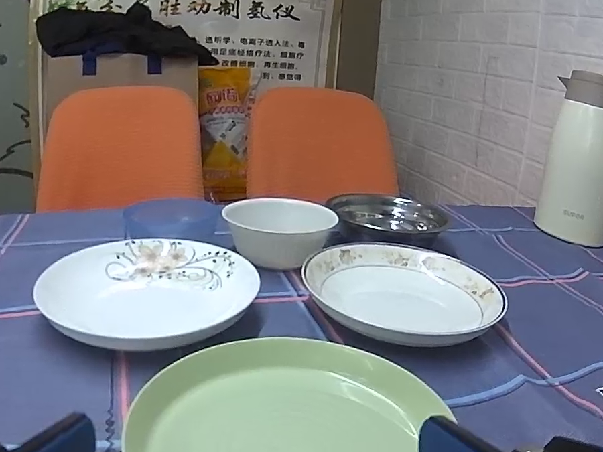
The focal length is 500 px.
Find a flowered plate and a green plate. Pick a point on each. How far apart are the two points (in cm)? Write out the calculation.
Flowered plate: at (129, 295), depth ≈ 42.1 cm
Green plate: at (259, 446), depth ≈ 26.8 cm
Offset across the image ≈ 14.1 cm
Depth offset = 42.1 − 26.8 = 15.3 cm
Total distance = √(offset across the image² + depth offset²) = √(14.1² + 15.3²) = 20.8 cm
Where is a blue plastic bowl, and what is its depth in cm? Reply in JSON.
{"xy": [144, 219], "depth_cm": 52.1}
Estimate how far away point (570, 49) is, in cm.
70.5
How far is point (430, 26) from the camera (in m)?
1.155
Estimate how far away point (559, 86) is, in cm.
75.5
